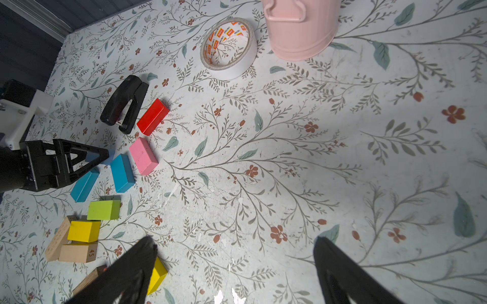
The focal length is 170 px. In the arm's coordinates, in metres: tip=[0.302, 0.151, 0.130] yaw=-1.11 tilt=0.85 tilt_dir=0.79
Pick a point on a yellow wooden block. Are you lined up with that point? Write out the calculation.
Yellow wooden block: pixel (83, 229)
Going straight down, the gripper lands at: (272, 228)
Gap right in the picture ≈ -0.325 m
Gap up in the picture ≈ -0.013 m
Picture right, in the arm's axes = (cos(yaw), sin(yaw)) = (cos(-1.11), sin(-1.11)) = (0.445, -0.896)
Picture up, in the arm's axes = (-sin(yaw), cos(yaw)) = (0.896, 0.445)
Move = gap right × picture right + gap up × picture up = -0.325 × (0.445, -0.896) + (-0.013) × (0.896, 0.445) = (-0.156, 0.285) m
Target = tip + move = (0.302, 0.151) + (-0.156, 0.285) = (0.146, 0.436) m
Length of the move = √((-0.156)² + 0.285²) = 0.325 m
Lined up (within 0.02 m)? 0.325 ≥ 0.02, so no
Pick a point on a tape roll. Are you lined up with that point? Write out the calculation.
Tape roll: pixel (229, 45)
Going straight down, the gripper lands at: (272, 228)
Gap right in the picture ≈ -0.056 m
Gap up in the picture ≈ 0.272 m
Picture right, in the arm's axes = (cos(yaw), sin(yaw)) = (cos(-1.11), sin(-1.11)) = (0.445, -0.896)
Picture up, in the arm's axes = (-sin(yaw), cos(yaw)) = (0.896, 0.445)
Move = gap right × picture right + gap up × picture up = -0.056 × (0.445, -0.896) + 0.272 × (0.896, 0.445) = (0.219, 0.171) m
Target = tip + move = (0.302, 0.151) + (0.219, 0.171) = (0.521, 0.322) m
Length of the move = √(0.219² + 0.171²) = 0.278 m
Lined up (within 0.02 m)? 0.278 ≥ 0.02, so no
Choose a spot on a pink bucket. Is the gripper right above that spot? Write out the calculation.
Pink bucket: pixel (301, 21)
Going straight down, the gripper lands at: (272, 228)
Gap right in the picture ≈ 0.057 m
Gap up in the picture ≈ 0.202 m
Picture right, in the arm's axes = (cos(yaw), sin(yaw)) = (cos(-1.11), sin(-1.11)) = (0.445, -0.896)
Picture up, in the arm's axes = (-sin(yaw), cos(yaw)) = (0.896, 0.445)
Move = gap right × picture right + gap up × picture up = 0.057 × (0.445, -0.896) + 0.202 × (0.896, 0.445) = (0.206, 0.039) m
Target = tip + move = (0.302, 0.151) + (0.206, 0.039) = (0.508, 0.190) m
Length of the move = √(0.206² + 0.039²) = 0.210 m
Lined up (within 0.02 m)? 0.210 ≥ 0.02, so no
